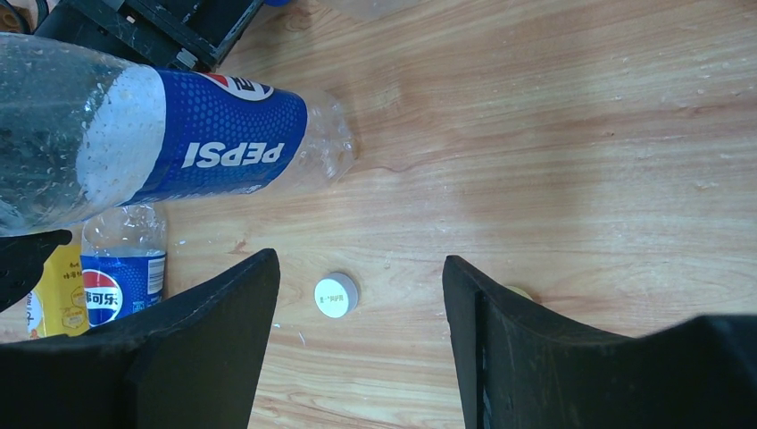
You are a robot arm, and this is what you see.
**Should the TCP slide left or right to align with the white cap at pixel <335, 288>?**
left

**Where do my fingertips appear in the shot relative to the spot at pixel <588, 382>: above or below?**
Above

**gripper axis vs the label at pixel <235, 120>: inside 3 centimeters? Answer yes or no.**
No

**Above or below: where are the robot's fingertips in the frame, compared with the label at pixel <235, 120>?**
Below

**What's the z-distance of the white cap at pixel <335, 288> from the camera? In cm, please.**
26.4

